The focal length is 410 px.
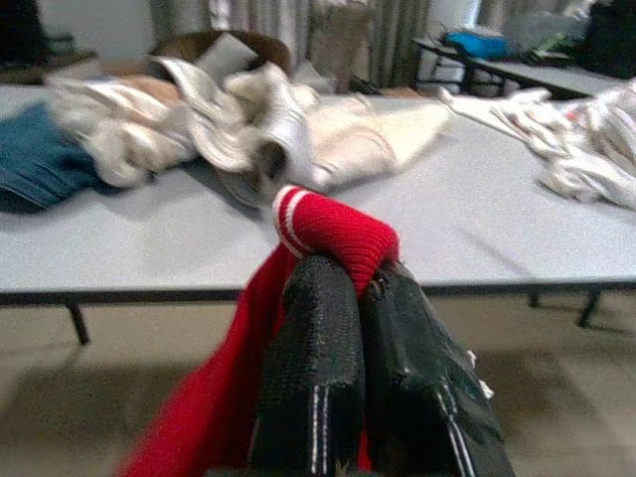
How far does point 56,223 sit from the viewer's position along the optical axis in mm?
344

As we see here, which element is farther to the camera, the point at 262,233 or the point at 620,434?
the point at 620,434

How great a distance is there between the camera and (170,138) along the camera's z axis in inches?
16.13

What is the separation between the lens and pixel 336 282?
0.071m

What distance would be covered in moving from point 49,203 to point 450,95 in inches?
28.57

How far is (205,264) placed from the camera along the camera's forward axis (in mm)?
305

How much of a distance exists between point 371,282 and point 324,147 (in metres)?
0.371

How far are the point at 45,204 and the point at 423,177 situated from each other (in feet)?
1.252

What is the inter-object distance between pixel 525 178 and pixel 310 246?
0.483 meters

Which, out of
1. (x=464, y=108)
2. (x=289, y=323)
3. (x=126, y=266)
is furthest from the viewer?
(x=464, y=108)

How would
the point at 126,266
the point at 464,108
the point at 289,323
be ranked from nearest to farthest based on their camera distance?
the point at 289,323, the point at 126,266, the point at 464,108

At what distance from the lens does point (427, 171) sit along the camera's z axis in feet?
1.588

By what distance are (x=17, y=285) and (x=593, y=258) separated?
1.465ft

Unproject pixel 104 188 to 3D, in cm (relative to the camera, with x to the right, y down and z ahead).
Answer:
(-21.5, -4.9, 39.8)

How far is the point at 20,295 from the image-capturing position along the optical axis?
0.893 feet

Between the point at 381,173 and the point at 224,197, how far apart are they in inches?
6.91

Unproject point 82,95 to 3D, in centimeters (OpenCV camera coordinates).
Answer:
(-22.5, -13.5, 37.8)

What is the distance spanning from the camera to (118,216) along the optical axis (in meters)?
0.359

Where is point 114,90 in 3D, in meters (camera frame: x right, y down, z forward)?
(-0.200, -0.143, 0.388)

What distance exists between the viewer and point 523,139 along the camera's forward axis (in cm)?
64.0

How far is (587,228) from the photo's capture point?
0.387m

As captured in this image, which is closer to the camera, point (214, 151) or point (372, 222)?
point (372, 222)
